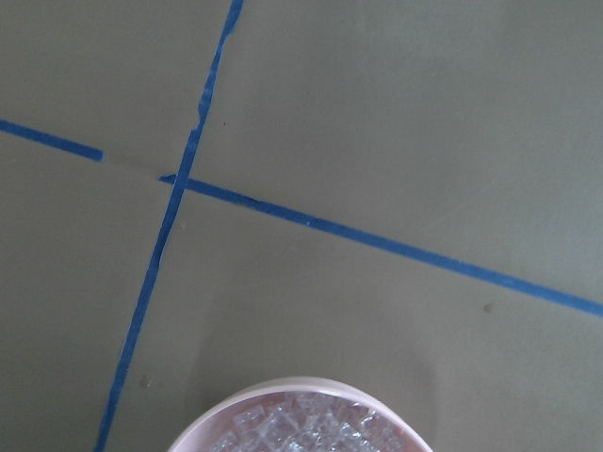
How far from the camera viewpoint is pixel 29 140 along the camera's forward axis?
378 mm

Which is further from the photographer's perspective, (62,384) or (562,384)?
(62,384)

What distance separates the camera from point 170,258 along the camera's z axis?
14.54 inches

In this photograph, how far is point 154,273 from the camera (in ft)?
1.215

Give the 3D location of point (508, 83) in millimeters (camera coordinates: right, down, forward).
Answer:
(166, -114, 352)

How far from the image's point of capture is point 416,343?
35.7cm

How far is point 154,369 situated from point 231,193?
0.537 feet

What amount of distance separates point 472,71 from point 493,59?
0.019 meters

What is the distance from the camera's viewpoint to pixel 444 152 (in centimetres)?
35.5

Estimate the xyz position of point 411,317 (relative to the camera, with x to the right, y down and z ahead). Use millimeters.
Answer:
(89, 76, 357)

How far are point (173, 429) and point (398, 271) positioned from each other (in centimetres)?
23.2

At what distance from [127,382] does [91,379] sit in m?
0.032

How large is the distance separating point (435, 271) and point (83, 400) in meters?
0.319

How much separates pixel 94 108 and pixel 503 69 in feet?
1.125

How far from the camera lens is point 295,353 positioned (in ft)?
1.190

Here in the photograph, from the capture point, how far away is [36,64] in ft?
1.242

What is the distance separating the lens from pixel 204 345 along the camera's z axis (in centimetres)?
36.7

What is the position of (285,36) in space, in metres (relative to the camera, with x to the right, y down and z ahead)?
(-0.014, -0.157, 0.363)

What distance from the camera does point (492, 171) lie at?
0.353 meters
